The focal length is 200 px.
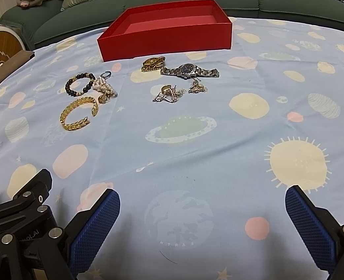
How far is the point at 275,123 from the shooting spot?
0.197 metres

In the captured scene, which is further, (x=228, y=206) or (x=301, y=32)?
(x=301, y=32)

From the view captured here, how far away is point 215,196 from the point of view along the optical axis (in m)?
0.158

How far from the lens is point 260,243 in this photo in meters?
0.125

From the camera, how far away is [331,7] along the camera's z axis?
686 mm

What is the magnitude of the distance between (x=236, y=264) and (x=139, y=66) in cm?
30.5

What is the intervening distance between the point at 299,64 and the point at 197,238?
302 millimetres

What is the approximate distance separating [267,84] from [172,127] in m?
0.142

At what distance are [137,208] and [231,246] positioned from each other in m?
0.081

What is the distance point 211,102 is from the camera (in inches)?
9.18

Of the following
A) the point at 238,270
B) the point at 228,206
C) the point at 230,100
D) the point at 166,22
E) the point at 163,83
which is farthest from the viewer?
the point at 166,22

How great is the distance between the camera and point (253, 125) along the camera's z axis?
200mm

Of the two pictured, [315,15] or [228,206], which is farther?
[315,15]

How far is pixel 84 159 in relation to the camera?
0.205 m

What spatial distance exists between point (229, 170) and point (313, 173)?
0.081 m

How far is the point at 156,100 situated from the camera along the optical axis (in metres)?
0.250

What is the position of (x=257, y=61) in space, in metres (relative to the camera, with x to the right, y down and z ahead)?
(0.133, -0.125, 0.285)

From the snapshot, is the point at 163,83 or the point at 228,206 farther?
the point at 163,83

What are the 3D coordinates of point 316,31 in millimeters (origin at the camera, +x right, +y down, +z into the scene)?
(365, -280, 370)

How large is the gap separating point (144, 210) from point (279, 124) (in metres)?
0.160

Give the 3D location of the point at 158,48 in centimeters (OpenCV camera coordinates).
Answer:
(-2.7, -15.7, 33.0)

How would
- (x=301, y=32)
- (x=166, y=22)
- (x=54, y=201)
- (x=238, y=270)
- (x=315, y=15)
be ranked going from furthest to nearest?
(x=315, y=15) > (x=166, y=22) > (x=301, y=32) > (x=54, y=201) > (x=238, y=270)

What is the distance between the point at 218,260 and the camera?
0.406 feet
